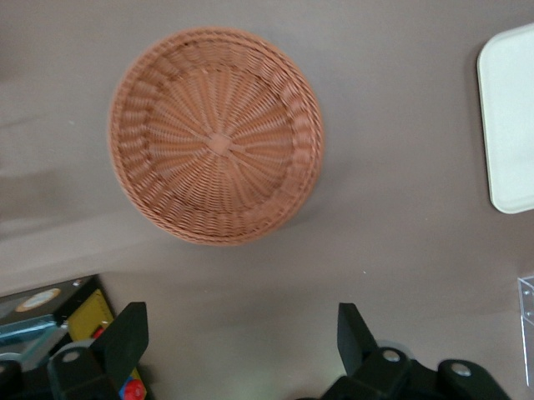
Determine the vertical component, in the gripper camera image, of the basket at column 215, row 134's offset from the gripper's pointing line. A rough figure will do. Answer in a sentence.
To bring the jaws onto the basket vertically in the wrist view, the gripper should travel 10 centimeters up.

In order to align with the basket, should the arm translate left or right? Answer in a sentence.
Relative to the end effector, the basket falls on the left.

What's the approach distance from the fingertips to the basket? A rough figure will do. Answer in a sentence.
The approach depth from the fingertips to the basket is about 34 centimeters.

